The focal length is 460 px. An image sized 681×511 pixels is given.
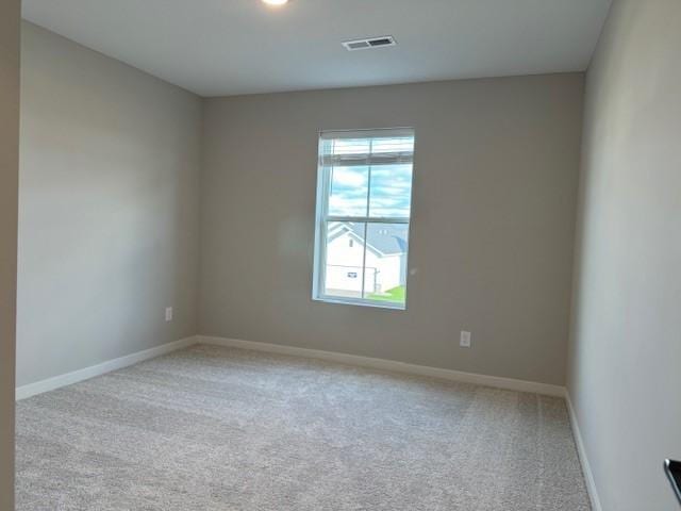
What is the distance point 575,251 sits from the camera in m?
3.50

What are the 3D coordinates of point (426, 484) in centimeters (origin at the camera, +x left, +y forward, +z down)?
(-42, 227, 112)

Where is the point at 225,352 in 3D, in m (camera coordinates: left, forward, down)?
(1.12, 4.48, 0.94)

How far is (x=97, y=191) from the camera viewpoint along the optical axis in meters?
3.63

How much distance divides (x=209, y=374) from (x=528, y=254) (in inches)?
109

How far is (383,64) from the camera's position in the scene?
140 inches

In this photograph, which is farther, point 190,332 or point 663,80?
point 190,332

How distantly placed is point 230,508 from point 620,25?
2853 mm

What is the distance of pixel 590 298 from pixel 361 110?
8.16ft

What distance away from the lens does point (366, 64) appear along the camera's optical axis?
3.57 meters

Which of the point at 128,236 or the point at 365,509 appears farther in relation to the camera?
the point at 128,236

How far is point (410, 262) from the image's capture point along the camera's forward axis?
406 centimetres

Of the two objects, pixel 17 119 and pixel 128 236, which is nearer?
pixel 17 119

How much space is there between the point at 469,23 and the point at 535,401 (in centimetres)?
267

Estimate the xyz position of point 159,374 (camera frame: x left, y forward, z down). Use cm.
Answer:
(148, 378, 97)

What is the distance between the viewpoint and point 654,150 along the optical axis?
1505 millimetres

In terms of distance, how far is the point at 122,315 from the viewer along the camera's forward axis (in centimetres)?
396

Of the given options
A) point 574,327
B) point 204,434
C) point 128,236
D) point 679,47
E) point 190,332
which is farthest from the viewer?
point 190,332

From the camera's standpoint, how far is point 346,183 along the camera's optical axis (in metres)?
4.38

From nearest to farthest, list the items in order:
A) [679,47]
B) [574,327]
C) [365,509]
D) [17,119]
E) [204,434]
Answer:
[679,47] < [17,119] < [365,509] < [204,434] < [574,327]

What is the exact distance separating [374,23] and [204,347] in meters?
3.35

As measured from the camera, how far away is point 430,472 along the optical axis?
2400mm

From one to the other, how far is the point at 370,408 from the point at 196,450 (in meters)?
1.23
